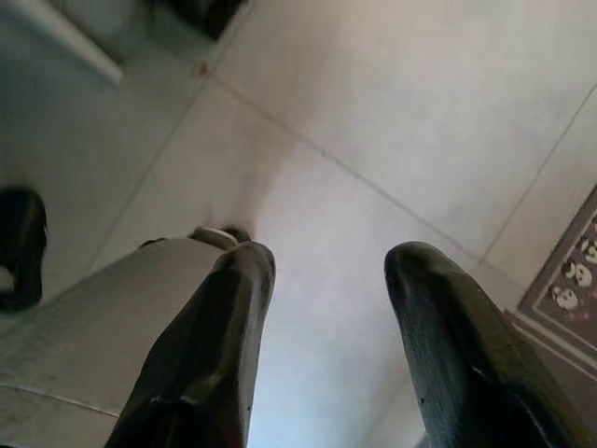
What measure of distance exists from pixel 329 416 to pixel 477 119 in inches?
24.14

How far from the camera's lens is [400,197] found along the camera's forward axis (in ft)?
2.208

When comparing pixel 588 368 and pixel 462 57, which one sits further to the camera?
pixel 588 368

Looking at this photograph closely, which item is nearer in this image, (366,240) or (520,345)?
(520,345)

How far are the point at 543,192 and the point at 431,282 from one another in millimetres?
770

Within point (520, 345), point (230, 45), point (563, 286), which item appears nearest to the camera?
point (520, 345)

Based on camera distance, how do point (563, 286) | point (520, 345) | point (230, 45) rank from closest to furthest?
point (520, 345) → point (230, 45) → point (563, 286)

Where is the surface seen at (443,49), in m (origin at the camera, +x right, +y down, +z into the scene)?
(0.255, -0.297, 0.646)

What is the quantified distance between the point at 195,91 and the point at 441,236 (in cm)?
50.1

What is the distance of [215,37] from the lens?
599 mm

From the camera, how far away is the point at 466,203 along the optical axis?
2.259 ft

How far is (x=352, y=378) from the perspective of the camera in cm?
69.6

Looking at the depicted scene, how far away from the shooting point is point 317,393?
0.694 m

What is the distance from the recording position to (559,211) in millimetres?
711

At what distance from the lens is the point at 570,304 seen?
0.726 metres

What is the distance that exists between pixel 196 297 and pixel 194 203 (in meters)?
0.590

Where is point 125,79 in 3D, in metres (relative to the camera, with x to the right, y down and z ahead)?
(-0.270, -0.221, 0.589)

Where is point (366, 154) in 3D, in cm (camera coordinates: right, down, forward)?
(12.2, -11.5, 65.9)

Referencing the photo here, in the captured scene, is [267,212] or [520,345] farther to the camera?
[267,212]

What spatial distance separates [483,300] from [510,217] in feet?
2.400

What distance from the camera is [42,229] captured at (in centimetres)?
60.2

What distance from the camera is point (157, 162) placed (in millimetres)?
619

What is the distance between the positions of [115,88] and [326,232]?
0.418 m
